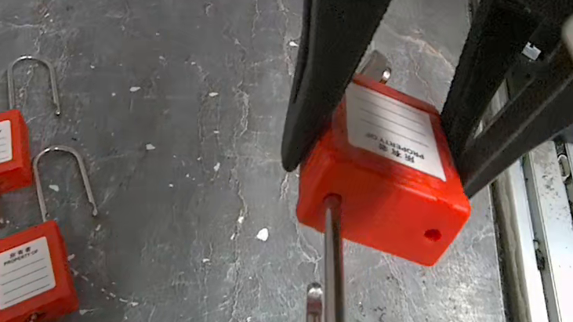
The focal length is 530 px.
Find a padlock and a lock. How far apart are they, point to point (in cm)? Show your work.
Padlock: at (27, 273), depth ≈ 27.8 cm
Lock: at (377, 163), depth ≈ 12.4 cm
Difference across the image ≈ 18.4 cm
Depth difference = 27.8 - 12.4 = 15.4 cm
Distance = √(difference across the image² + depth difference²) = √(18.4² + 15.4²) = 24.0 cm
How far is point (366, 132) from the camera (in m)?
0.13
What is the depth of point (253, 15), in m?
0.45
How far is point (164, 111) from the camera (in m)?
0.38
